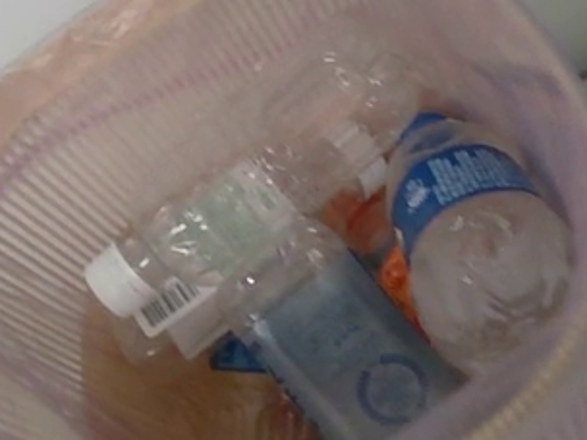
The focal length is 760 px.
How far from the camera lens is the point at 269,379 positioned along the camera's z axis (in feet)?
1.28

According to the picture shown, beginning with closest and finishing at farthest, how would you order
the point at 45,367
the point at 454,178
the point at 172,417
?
the point at 454,178
the point at 45,367
the point at 172,417

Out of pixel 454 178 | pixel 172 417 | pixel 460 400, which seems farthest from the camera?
pixel 172 417

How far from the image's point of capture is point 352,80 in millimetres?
369

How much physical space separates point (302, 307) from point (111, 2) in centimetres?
15.1

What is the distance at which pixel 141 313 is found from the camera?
1.149 ft

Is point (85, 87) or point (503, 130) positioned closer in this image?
point (503, 130)

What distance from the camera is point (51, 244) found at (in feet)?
1.18

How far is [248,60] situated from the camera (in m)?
0.35

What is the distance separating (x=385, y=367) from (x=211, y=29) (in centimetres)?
16.5

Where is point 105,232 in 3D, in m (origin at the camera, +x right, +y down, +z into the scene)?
(-0.095, 0.007, 0.384)

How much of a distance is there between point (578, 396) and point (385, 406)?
0.13m

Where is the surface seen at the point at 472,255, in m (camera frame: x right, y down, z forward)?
(0.060, 0.012, 0.254)

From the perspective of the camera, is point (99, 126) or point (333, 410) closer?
point (333, 410)

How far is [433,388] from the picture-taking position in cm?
29.2

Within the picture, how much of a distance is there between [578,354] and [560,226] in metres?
0.10

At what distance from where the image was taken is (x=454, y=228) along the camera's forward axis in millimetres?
262

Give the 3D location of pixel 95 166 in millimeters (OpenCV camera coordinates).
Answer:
(-95, -25, 366)

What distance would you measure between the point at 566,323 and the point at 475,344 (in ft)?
0.29

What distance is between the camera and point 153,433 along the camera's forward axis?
14.64 inches

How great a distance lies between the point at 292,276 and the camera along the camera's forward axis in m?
0.31

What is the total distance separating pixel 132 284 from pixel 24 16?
22.3 centimetres

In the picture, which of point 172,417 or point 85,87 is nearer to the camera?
point 85,87
